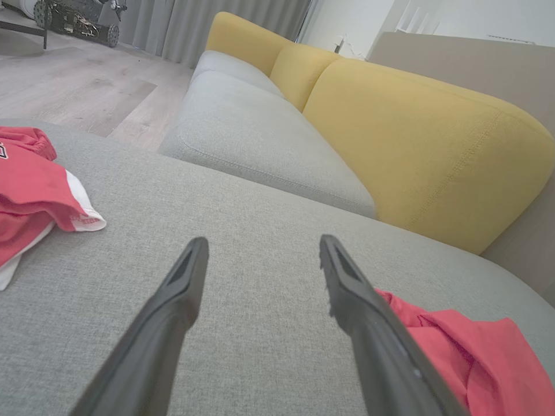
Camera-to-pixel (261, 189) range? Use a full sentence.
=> Pixel (261, 189) is at a depth of 454 mm.
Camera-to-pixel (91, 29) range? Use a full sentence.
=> Pixel (91, 29) is at a depth of 2507 mm.
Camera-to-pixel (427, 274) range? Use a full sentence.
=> Pixel (427, 274) is at a depth of 409 mm.
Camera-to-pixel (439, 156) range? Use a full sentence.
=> Pixel (439, 156) is at a depth of 697 mm.
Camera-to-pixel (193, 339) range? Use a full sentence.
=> Pixel (193, 339) is at a depth of 191 mm.
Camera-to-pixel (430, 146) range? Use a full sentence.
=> Pixel (430, 146) is at a depth of 726 mm.
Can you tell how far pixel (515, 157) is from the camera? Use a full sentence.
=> The camera is separated from pixel (515, 157) by 651 mm.
